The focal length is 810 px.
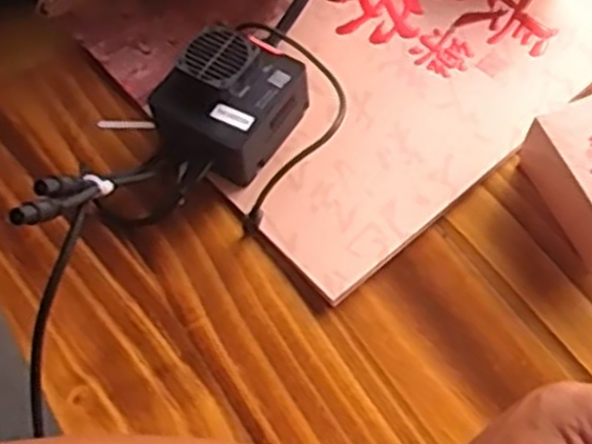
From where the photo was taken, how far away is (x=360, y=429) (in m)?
0.443

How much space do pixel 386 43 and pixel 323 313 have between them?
0.206 m

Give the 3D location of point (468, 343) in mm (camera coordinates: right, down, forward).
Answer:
(98, 68, 460)

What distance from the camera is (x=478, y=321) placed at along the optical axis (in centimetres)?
46.6

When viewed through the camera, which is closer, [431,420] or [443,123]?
[431,420]

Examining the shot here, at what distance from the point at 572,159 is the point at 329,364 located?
0.588ft

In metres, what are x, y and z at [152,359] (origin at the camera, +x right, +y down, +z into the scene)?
(-0.078, 0.076, 0.468)

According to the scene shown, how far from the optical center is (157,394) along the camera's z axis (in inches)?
18.12

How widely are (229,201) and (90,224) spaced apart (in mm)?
86

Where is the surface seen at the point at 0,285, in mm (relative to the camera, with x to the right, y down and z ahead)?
(-174, 37, 500)

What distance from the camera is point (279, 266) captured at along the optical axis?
492 millimetres

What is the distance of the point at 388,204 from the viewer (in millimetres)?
498

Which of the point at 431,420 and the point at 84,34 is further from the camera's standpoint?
the point at 84,34

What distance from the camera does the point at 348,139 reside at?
0.526 meters

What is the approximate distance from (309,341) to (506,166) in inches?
6.66

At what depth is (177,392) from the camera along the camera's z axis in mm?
460

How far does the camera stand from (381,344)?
463mm

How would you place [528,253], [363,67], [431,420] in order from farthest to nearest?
[363,67] > [528,253] > [431,420]

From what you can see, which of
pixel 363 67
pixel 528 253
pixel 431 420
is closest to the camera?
pixel 431 420

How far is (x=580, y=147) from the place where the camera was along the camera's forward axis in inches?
17.90

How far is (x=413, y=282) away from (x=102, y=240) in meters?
0.190

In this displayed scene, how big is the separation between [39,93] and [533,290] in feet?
1.152
